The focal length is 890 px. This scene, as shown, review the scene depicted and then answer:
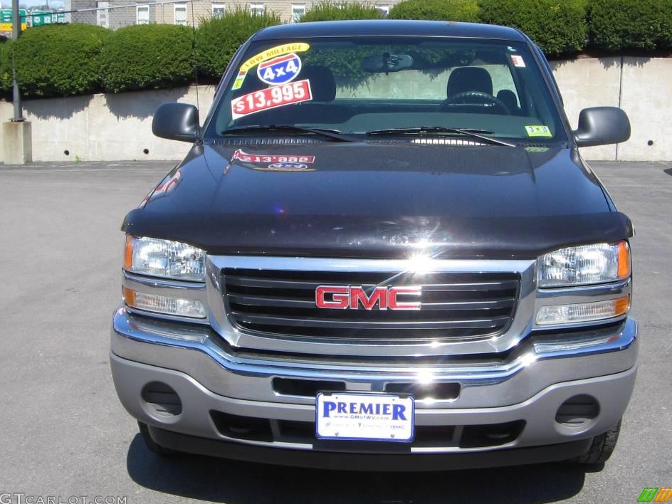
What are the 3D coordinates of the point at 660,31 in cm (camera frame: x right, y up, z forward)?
(600, 408, 1647)

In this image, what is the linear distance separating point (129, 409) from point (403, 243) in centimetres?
123

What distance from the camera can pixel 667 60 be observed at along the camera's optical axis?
17.0 metres

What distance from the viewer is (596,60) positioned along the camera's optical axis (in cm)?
1717

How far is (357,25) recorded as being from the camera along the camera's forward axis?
202 inches

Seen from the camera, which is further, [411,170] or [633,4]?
[633,4]

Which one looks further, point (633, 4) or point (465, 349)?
point (633, 4)

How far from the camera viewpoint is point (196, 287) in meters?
3.21

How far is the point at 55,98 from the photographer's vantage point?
18994 millimetres

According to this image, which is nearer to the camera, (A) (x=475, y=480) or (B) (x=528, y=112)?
(A) (x=475, y=480)

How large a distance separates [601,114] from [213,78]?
1430 cm

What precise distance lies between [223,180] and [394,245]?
905mm

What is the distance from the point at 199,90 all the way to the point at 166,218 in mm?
14841

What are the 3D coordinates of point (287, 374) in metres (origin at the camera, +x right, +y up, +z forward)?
(-0.17, -0.42, 3.08)

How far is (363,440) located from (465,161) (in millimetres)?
1366

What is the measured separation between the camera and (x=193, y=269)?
3.22m

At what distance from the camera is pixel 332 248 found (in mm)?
3073

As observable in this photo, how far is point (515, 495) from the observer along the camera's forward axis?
3.62 metres

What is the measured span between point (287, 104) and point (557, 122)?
4.49 feet

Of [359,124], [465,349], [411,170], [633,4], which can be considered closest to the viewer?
[465,349]

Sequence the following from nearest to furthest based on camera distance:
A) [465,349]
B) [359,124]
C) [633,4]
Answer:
[465,349] → [359,124] → [633,4]

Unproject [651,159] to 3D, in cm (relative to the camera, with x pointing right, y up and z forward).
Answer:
(609, 178, 1720)

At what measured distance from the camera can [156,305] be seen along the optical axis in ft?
10.8
